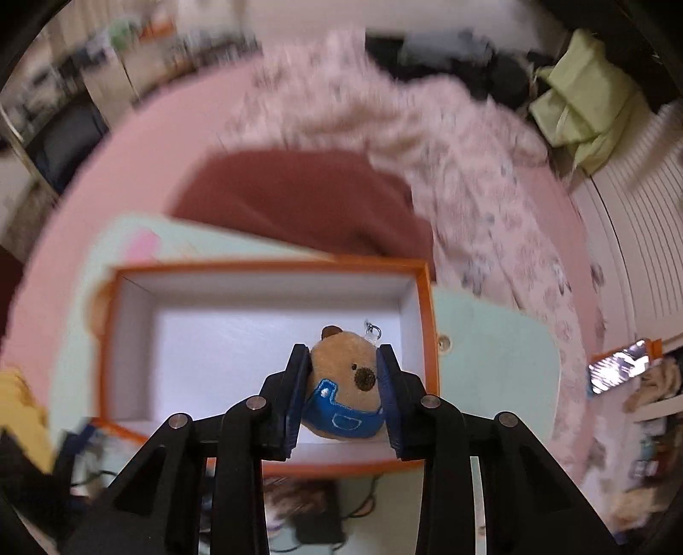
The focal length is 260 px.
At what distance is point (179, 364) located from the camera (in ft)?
0.652

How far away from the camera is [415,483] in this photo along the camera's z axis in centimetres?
18.8

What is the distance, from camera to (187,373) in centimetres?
19.7

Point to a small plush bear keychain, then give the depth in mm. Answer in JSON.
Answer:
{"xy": [346, 385], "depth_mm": 98}

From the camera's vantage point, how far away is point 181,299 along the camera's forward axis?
217mm

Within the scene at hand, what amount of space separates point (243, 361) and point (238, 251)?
112mm

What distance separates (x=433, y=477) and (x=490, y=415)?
0.823ft

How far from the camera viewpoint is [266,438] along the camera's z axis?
0.062 meters

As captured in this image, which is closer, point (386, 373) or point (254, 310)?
point (386, 373)

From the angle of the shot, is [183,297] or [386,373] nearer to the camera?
[386,373]

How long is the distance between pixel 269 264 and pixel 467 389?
9.00 inches

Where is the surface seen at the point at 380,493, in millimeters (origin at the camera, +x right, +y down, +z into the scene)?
(36, 194, 182)

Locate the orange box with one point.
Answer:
(428,325)

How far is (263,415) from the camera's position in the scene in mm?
68

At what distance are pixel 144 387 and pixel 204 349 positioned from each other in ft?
0.260

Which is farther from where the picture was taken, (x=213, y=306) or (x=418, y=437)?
(x=213, y=306)

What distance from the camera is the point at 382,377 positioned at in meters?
0.095

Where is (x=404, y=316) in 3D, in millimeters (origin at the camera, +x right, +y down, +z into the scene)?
(55, 28, 221)

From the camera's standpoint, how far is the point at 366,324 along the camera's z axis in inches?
9.01
